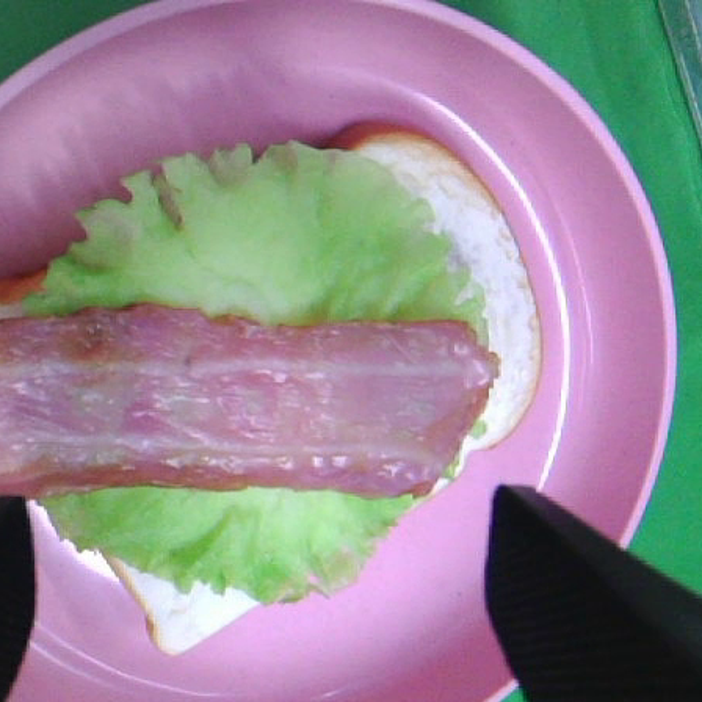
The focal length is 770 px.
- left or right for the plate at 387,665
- Right.
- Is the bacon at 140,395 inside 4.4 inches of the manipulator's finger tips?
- Yes.
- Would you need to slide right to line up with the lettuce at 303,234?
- Yes.
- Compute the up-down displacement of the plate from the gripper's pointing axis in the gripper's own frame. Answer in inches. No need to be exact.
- Down: 4 inches.
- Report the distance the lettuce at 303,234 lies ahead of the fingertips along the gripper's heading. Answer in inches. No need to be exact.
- About 3 inches.
